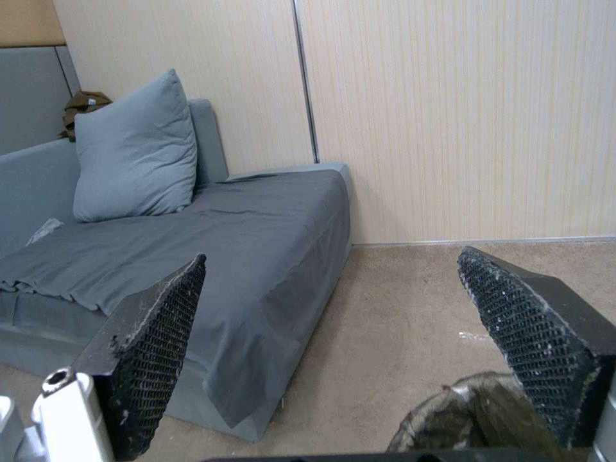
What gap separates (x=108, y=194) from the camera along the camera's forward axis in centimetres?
117.6

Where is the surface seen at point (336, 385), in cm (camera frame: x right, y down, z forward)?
(7.5, 27.5, 76.2)

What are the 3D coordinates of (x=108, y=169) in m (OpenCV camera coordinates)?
(-0.761, -0.191, 1.195)

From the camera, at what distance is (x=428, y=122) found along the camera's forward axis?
103.2cm

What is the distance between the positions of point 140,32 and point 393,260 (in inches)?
49.06

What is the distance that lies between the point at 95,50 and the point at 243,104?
0.781 metres

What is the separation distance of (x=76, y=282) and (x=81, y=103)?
3.367 ft

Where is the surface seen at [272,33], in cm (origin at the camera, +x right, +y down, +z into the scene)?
(-12.0, -54.1, 111.0)

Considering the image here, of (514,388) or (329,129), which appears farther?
(329,129)

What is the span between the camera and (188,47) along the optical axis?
1.246 meters

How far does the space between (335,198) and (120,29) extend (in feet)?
3.642

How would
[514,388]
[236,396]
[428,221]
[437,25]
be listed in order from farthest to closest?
[428,221] → [437,25] → [236,396] → [514,388]

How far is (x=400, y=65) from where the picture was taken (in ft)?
3.284

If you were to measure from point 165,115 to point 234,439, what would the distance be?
90.0 cm

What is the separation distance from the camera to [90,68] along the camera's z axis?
1.478m

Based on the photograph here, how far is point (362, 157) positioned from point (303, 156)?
0.770 ft

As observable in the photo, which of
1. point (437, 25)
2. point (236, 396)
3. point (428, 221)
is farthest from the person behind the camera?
point (428, 221)

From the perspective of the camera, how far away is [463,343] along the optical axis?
30.77 inches

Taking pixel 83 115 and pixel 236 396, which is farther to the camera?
pixel 83 115

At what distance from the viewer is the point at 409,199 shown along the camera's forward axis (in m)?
1.151

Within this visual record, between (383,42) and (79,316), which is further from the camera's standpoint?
(383,42)

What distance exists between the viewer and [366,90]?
1.067 meters

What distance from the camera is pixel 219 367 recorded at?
0.565m
